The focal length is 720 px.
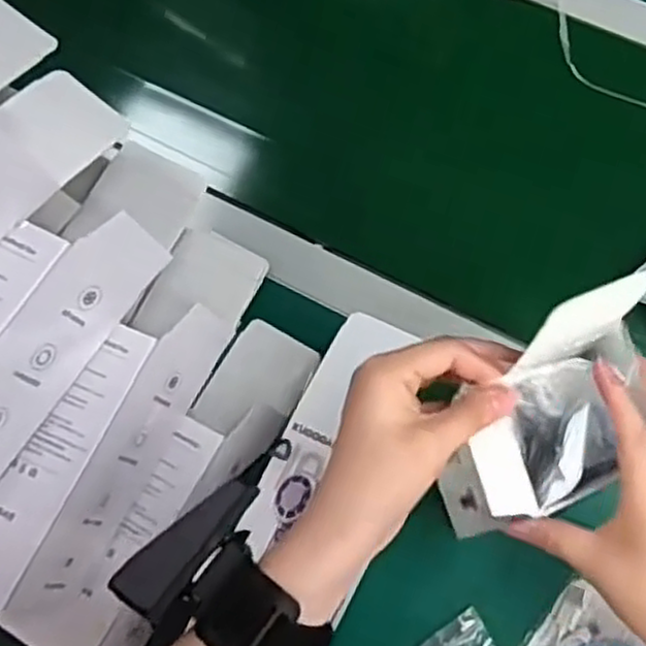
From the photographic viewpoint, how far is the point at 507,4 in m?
0.685

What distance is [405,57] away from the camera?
74.4 cm

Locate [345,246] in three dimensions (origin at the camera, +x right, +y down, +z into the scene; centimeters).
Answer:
(3.0, -8.9, 81.1)

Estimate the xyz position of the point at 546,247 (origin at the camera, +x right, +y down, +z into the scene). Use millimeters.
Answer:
(253, -86, 779)

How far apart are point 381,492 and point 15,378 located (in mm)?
221

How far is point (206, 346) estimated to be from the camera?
0.529 meters

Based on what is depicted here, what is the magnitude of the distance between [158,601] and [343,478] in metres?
0.096

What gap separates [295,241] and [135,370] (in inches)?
7.52

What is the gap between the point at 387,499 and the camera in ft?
1.106

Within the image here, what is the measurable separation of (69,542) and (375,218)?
448 millimetres

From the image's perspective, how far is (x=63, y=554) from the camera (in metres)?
0.482

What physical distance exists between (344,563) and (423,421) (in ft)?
0.231

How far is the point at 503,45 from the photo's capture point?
0.705 m

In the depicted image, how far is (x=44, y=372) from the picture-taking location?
17.96 inches

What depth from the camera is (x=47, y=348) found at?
0.450 metres

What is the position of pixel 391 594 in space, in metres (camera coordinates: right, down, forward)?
(0.056, 0.196, 0.561)

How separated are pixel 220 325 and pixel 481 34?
415 millimetres

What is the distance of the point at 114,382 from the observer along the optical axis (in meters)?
0.484
